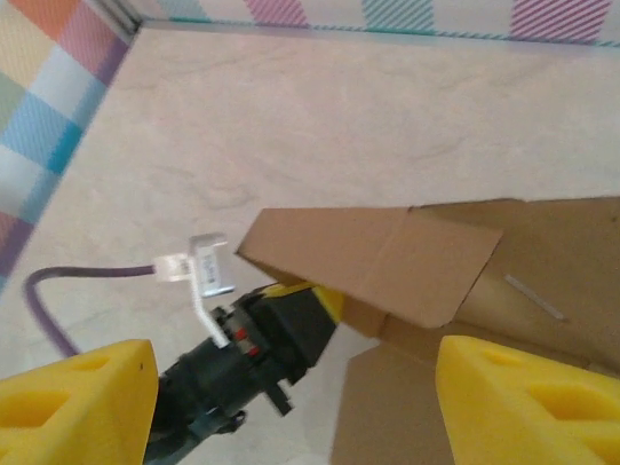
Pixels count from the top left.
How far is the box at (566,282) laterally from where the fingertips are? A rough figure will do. Close to 9 cm right.
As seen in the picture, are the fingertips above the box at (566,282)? No.
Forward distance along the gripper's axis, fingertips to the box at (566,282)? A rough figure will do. 5 cm or so.
